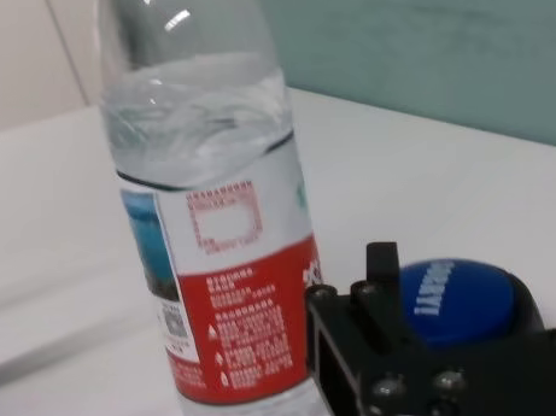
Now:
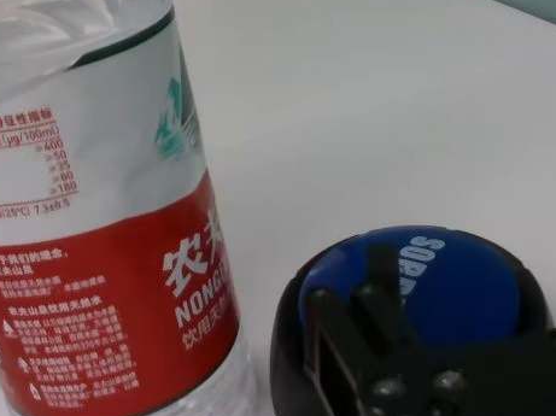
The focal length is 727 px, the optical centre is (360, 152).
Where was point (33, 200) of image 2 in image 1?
[239, 237]
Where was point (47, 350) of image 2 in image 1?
[238, 343]
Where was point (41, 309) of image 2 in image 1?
[237, 312]
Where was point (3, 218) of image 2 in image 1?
[220, 252]
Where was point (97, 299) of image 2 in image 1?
[270, 301]
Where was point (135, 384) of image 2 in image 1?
[290, 362]
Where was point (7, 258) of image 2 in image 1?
[219, 279]
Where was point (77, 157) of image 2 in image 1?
[264, 208]
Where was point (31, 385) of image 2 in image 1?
[222, 373]
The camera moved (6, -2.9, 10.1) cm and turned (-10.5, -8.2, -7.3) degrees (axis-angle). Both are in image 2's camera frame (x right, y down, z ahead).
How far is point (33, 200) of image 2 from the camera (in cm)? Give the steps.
Same point in image 1: (239, 237)
Lens distortion: small
Corrected for the turn = (239, 237) rotated by (10.5, 8.2, 7.3) degrees = (343, 94)
Disparity in x = 343 - 33 = 310 px
Pixels from centre = 343 - 360 = -17 px
Depth = (focal length * move right - pixels from centre * move ahead) / disparity = (727 * 6 - (-17) * 10.1) / 310 = (4362 - (-171.7)) / 310 = 4533.7 / 310 = 14.6 cm
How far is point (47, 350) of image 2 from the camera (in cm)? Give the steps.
Same point in image 1: (238, 343)
Lens distortion: small
Corrected for the turn = (238, 343) rotated by (10.5, 8.2, 7.3) degrees = (331, 194)
Disparity in x = 331 - 47 = 284 px
Pixels from centre = 331 - 360 = -29 px
Depth = (focal length * move right - pixels from centre * move ahead) / disparity = (727 * 6 - (-29) * 10.1) / 284 = (4362 - (-292.9)) / 284 = 4654.9 / 284 = 16.4 cm
